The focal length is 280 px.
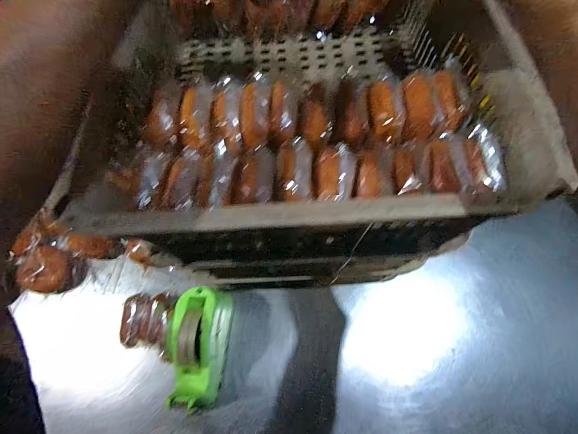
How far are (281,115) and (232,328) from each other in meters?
0.430

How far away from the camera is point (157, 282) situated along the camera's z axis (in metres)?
0.605

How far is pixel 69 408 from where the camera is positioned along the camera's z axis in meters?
0.535

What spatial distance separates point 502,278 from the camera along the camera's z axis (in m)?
0.559

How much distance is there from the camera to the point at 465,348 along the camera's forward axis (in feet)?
1.824

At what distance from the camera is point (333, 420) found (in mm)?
505

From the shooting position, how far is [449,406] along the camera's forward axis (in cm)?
52.4

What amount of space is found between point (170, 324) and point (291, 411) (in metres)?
0.271

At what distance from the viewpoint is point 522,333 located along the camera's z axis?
20.60 inches

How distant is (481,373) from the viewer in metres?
0.531

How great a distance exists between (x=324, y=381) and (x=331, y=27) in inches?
24.74

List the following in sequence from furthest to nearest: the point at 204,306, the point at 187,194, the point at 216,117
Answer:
the point at 204,306 → the point at 216,117 → the point at 187,194

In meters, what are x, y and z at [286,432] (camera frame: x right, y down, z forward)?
(-0.005, 0.381, 0.500)

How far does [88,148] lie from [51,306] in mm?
510

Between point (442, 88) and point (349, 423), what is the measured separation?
0.549 meters

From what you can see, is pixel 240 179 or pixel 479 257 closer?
pixel 240 179

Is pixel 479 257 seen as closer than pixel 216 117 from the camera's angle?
No

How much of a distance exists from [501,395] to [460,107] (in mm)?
529

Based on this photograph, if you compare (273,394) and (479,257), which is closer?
(273,394)

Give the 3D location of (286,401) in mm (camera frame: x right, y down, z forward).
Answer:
(-5, 341, 521)

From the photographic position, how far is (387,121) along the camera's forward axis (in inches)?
12.10

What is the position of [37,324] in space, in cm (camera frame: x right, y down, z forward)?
(-50.9, 21.8, 57.1)

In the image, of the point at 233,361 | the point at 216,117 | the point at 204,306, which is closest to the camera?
the point at 216,117
